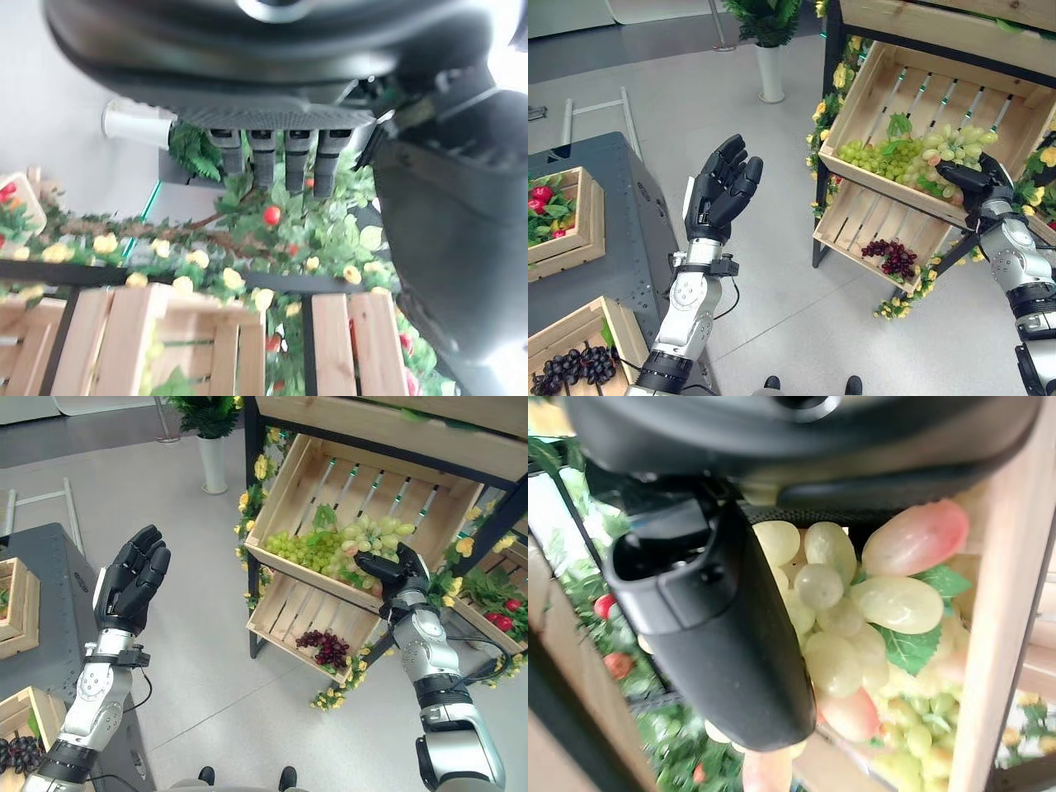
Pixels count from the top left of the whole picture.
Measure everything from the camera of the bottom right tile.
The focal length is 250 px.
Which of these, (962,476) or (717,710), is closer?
(962,476)

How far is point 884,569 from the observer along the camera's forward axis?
100 mm

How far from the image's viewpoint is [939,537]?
0.273 ft

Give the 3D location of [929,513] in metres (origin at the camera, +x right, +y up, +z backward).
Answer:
(0.046, 0.028, -0.083)

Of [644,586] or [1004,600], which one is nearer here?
[644,586]

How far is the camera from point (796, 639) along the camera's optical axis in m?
0.09

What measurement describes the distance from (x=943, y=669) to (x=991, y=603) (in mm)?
58

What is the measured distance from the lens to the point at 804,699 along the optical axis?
0.09m

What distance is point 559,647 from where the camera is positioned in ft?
0.67

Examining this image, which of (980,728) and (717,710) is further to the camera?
(980,728)

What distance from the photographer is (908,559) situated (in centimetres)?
9.3

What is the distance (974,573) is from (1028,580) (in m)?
0.02

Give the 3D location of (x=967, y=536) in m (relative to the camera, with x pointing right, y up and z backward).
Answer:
(0.059, 0.021, -0.083)

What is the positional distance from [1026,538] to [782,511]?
8.3cm

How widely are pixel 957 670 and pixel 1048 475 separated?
0.10 meters

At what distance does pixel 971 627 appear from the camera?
0.325 ft

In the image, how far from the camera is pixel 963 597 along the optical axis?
4.35 inches

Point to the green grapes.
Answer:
(844, 623)
